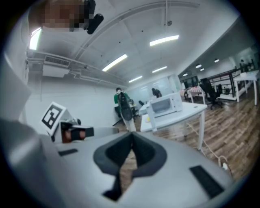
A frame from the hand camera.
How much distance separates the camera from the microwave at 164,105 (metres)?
Roughly 1.010m.
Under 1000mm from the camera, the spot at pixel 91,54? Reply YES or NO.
NO
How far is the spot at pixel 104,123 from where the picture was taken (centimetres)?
About 313.9cm from the camera.
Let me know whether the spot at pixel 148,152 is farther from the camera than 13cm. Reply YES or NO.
NO
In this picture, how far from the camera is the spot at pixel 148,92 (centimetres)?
I'd estimate 575.6cm.
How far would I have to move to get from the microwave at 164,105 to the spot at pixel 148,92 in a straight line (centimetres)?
Around 494.5cm, point to point.
